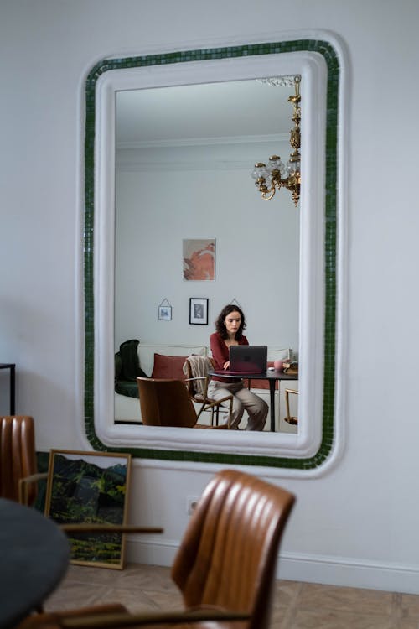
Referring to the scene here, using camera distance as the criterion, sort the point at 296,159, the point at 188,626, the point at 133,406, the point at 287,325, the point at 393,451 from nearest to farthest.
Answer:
the point at 188,626
the point at 393,451
the point at 133,406
the point at 296,159
the point at 287,325

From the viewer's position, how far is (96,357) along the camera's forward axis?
3.72 meters

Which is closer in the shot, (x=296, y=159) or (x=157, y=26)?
(x=157, y=26)

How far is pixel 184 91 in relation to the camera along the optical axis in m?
5.66

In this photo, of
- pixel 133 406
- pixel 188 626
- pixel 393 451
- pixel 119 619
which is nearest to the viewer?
pixel 119 619

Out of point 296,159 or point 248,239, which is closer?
point 296,159

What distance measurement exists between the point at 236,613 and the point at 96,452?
2.25m

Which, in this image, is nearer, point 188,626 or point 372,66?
point 188,626

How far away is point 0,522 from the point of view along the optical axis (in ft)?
6.04

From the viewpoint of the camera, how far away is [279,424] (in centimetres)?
610

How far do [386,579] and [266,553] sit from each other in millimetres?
2025

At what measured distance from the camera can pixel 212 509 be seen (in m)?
1.96

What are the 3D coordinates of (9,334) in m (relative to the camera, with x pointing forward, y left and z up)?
(3.90, 1.18, -0.12)

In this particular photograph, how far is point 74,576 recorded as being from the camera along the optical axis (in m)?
3.47

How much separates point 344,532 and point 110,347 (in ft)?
5.25

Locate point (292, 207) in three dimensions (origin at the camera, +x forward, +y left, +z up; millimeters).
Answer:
(7227, -916, 1173)

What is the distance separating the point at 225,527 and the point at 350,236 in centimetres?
194

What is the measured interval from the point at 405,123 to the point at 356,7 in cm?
66

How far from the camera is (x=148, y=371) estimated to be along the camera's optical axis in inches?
266

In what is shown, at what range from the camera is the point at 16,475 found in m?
2.79

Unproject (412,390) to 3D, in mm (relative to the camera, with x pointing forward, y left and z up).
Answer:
(3320, -1025, -383)

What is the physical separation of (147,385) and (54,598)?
59.2 inches

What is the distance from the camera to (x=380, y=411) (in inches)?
132
